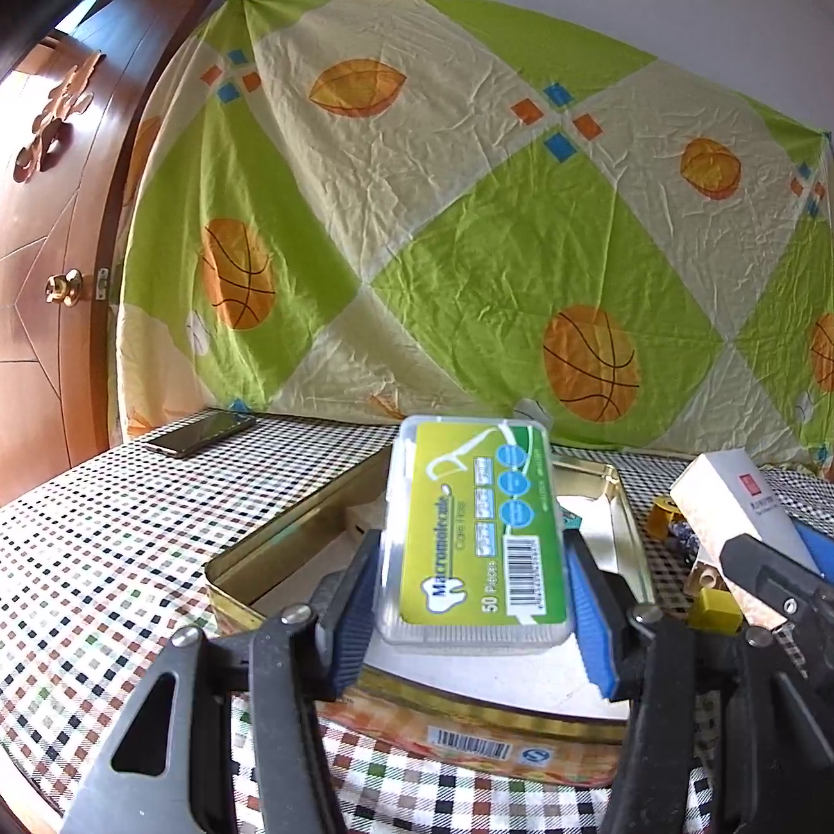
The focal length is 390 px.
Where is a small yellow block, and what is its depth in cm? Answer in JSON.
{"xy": [713, 612], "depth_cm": 18.4}
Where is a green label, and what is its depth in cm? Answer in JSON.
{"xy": [482, 560], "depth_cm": 10.0}
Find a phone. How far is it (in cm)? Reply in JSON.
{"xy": [189, 438], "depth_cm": 37.8}
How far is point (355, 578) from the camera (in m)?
0.090
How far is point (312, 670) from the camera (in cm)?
6.6
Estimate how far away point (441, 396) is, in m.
0.541
